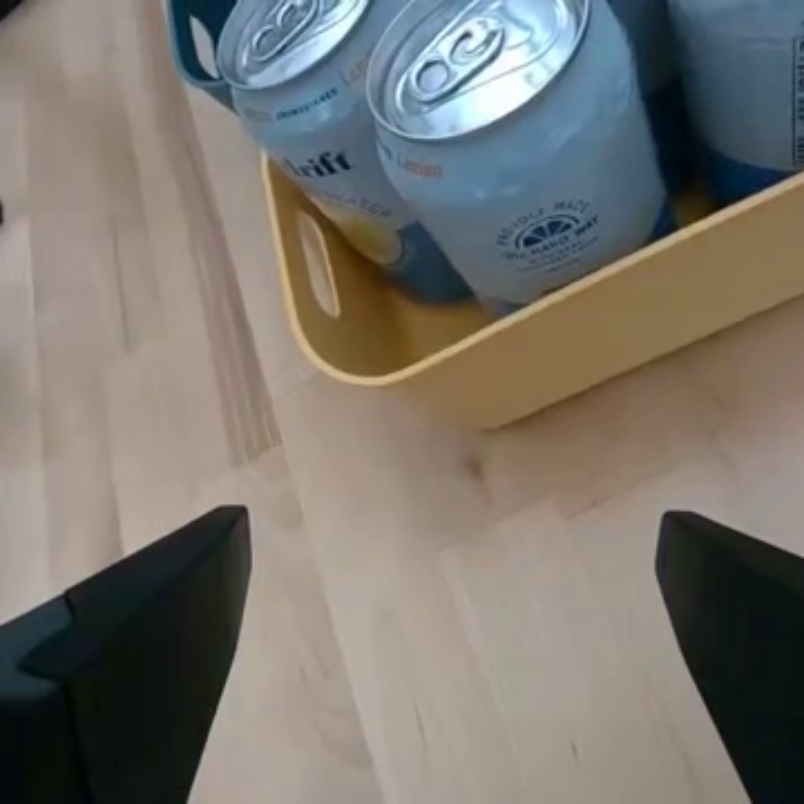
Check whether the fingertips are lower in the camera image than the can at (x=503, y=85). Yes
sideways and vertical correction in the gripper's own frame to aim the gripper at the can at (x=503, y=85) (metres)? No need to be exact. Right by 0.01 m, up by 0.07 m
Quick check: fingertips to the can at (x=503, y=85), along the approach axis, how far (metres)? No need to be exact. Around 0.08 m
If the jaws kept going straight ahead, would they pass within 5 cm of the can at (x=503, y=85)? No
